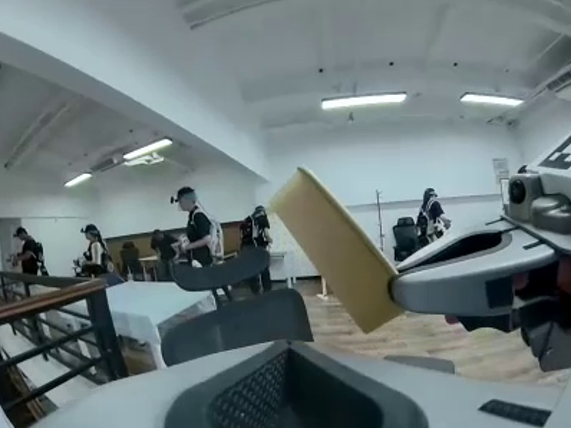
Please work out how wide the dish is. Tell me briefly. -> 4.6 cm, roughly.
Checking: how far is the dish from my camera right now? Tell me briefly. -> Estimated at 16.5 cm.
Can u tell how long the dish is
Tell me briefly. -> It's 13.9 cm long.
